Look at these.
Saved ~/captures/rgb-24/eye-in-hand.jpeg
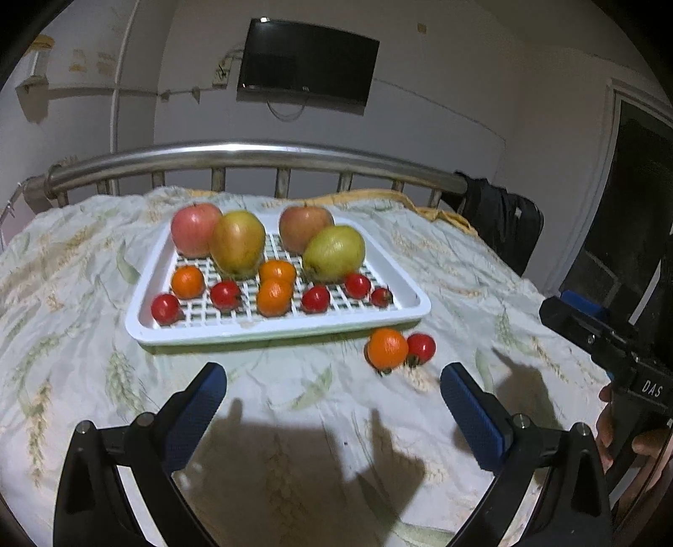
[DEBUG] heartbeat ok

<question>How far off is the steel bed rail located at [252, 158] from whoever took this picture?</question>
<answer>17.8 in</answer>
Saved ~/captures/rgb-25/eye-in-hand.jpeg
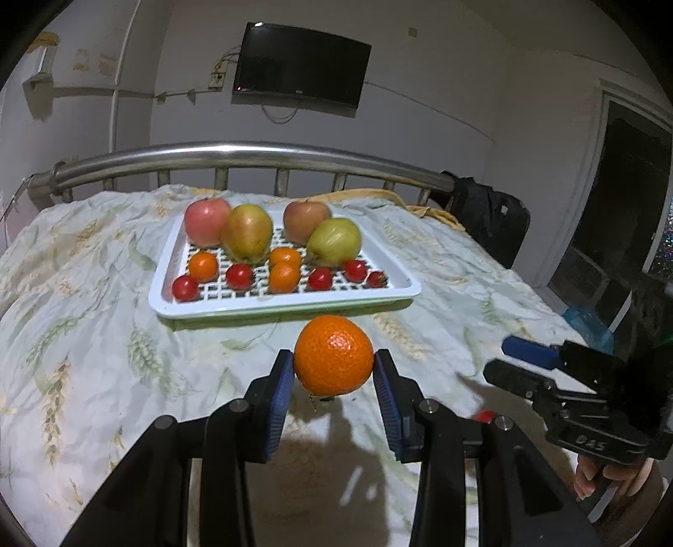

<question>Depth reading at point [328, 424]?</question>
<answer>7.1 in</answer>
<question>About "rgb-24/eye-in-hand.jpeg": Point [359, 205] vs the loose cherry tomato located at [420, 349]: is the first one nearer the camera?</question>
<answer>no</answer>
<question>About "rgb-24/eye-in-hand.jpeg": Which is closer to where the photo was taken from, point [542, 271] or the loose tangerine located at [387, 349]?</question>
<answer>the loose tangerine located at [387, 349]</answer>
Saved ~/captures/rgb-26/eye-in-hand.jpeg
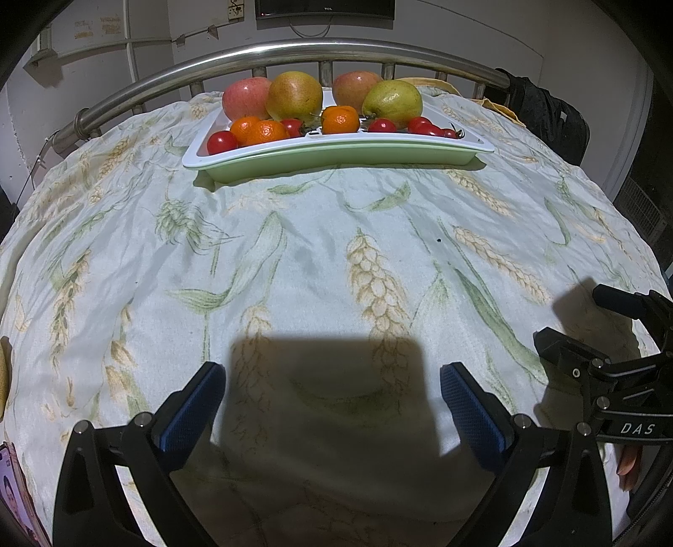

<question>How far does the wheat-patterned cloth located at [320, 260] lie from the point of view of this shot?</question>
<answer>5.5 in</answer>
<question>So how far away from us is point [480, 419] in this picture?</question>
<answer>2.6 in</answer>
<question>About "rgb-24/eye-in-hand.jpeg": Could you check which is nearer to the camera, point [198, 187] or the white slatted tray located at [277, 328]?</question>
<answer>the white slatted tray located at [277, 328]</answer>
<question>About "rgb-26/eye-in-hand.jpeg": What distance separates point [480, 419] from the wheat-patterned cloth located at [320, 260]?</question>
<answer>4.3 in</answer>
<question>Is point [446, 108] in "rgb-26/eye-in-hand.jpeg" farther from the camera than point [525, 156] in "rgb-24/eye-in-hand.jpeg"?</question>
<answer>no</answer>
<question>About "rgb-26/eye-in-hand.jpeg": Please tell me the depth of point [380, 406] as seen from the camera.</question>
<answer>3.7 in</answer>
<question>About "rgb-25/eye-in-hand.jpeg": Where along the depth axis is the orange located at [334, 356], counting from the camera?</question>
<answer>4.2 in</answer>
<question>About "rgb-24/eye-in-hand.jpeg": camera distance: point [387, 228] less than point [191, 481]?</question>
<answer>no</answer>
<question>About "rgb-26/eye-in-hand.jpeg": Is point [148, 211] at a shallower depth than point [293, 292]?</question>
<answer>no</answer>
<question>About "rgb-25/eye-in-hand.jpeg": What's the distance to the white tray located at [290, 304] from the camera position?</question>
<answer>9.5 in</answer>
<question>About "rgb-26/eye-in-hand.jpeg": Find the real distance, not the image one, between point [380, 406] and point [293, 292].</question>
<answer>2.7 in</answer>
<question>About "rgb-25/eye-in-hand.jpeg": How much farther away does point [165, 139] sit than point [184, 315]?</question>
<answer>35.4 in</answer>
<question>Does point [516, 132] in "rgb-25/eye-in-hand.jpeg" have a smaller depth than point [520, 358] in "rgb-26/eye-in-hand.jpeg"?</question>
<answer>no</answer>
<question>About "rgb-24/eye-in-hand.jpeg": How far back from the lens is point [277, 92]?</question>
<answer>42.7 in</answer>
